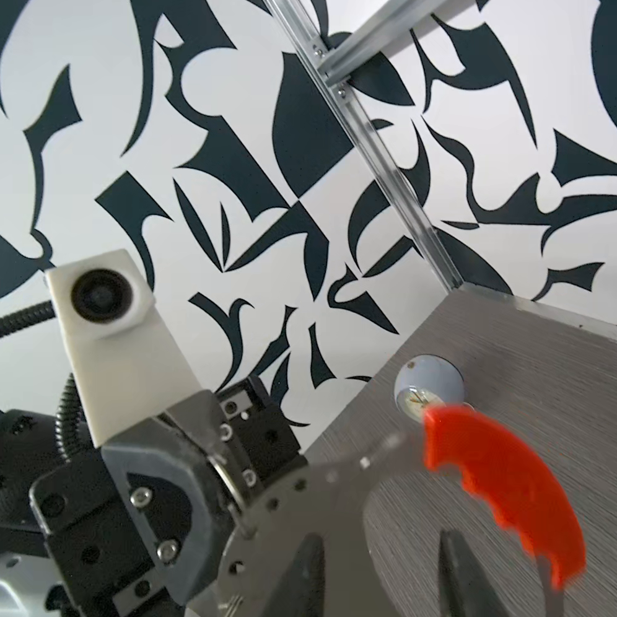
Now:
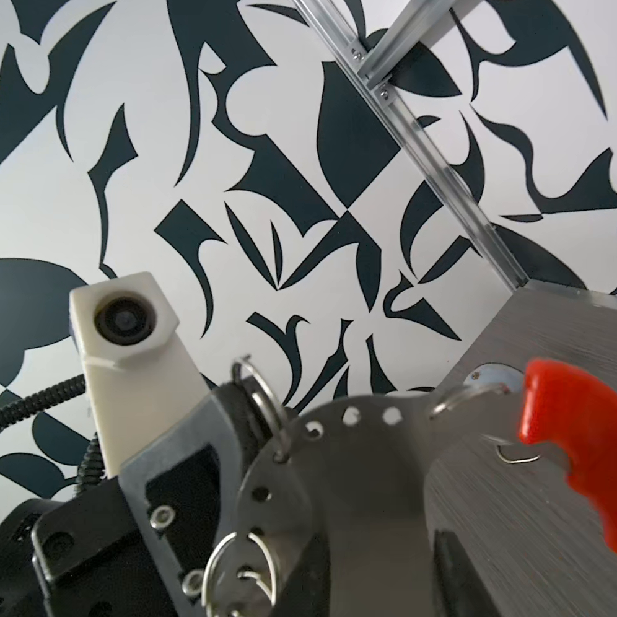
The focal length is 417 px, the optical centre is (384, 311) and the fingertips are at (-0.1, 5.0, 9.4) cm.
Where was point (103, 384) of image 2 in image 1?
[83, 358]
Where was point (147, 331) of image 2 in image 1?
[123, 309]
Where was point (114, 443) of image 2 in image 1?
[96, 415]
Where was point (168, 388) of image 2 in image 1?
[147, 368]
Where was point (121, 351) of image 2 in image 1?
[98, 328]
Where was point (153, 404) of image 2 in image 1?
[134, 383]
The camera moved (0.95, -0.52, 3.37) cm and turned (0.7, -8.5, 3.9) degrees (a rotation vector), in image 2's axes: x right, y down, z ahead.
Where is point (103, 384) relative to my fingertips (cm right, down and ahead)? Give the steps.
In image 1: (83, 358)
Lens distortion: small
Corrected for the turn = (83, 358) rotated by (-0.7, 8.5, -3.9) degrees = (172, 376)
Shift in x = 172 - 103 = 69 px
Pixels from centre = 172 - 384 = -212 px
Depth = (focal length × move right - pixels from centre × move ahead) / shift = (417 × 0.95 - (-212) × 3.37) / 69 = (396.15 - (-714.44)) / 69 = 1110.59 / 69 = 16.1 cm
Right of the camera ≈ -10.8 cm
Down from the camera ≈ 2.6 cm
Offset = (right, down, depth) - fingertips = (-10.8, 2.6, 16.1) - (-0.1, 5.0, 9.4) = (-10.7, -2.4, 6.7) cm
Between the fingers? no
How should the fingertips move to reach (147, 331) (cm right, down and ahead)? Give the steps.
In image 1: (123, 309)
Lens distortion: small
Corrected for the turn = (123, 309) rotated by (-0.7, 8.5, -3.9) degrees = (203, 328)
Shift in x = 203 - 147 = 56 px
Pixels from centre = 203 - 384 = -181 px
Depth = (focal length × move right - pixels from centre × move ahead) / shift = (417 × 0.95 - (-181) × 3.37) / 56 = (396.15 - (-609.97)) / 56 = 1006.12 / 56 = 18.0 cm
Right of the camera = (x - centre x) × depth / focal length = (147 - 384) × 18.0 / 417 = -10.2 cm
Down from the camera = (y - centre y) × depth / focal length = (331 - 311) × 18.0 / 417 = 0.9 cm
Offset = (right, down, depth) - fingertips = (-10.2, 0.9, 18.0) - (-0.1, 5.0, 9.4) = (-10.1, -4.1, 8.6) cm
Between the fingers? no
